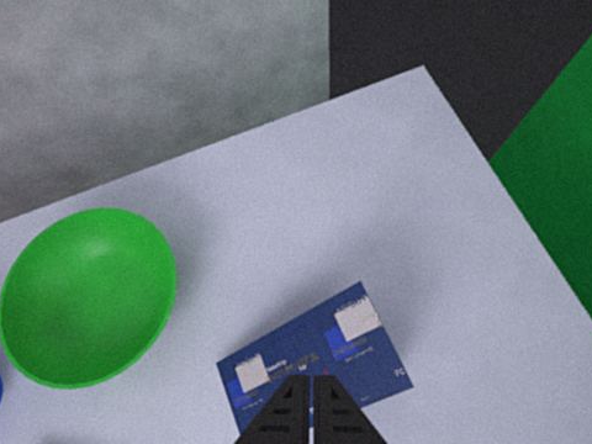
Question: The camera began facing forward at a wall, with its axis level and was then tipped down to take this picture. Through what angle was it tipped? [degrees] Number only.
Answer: 69

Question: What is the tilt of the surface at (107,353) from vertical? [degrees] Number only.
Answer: 50

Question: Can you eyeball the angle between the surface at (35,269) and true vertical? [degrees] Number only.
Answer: 29

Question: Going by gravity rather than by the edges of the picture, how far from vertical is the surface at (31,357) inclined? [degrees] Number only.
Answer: 26

